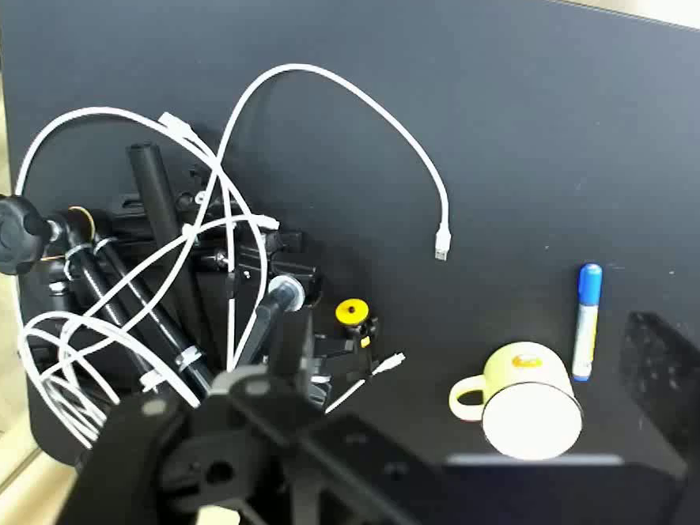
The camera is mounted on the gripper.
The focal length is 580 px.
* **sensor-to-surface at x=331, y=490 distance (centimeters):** 8.8
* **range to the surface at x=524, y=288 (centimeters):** 59.3
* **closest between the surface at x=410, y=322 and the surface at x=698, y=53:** surface at x=698, y=53
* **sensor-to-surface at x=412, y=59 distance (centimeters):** 52.5
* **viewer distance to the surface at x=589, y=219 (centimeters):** 55.3
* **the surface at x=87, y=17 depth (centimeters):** 56.4
